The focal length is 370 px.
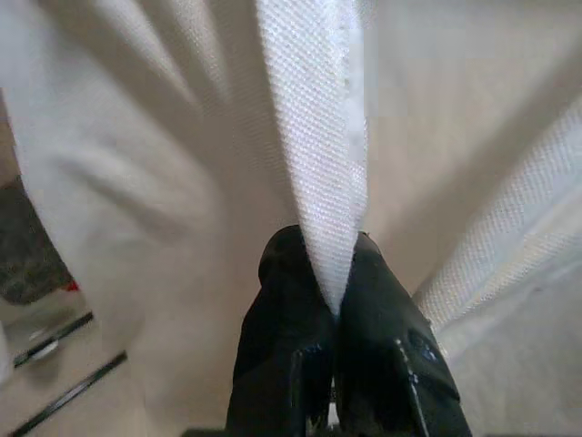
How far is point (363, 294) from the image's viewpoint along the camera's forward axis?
63mm

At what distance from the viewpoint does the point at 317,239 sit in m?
0.064

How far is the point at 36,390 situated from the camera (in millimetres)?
792

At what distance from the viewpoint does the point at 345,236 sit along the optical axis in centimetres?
6.7

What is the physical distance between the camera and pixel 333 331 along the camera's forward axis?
65mm

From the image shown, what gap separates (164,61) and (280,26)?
2.34 inches

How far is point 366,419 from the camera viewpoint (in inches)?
2.48

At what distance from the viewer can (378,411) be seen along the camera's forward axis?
6.0 cm

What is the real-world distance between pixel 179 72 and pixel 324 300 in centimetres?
7.4

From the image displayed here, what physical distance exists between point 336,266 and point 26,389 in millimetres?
995

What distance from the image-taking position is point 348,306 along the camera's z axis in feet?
0.206

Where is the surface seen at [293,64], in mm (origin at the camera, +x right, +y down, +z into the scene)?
(0, -25, 58)

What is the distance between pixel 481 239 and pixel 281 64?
2.09 inches

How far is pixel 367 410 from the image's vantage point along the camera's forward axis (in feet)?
0.202

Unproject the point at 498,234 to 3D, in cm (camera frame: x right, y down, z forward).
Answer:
(4.3, 0.2, 7.7)

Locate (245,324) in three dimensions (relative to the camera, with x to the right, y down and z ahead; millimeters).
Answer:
(-9, 18, 66)
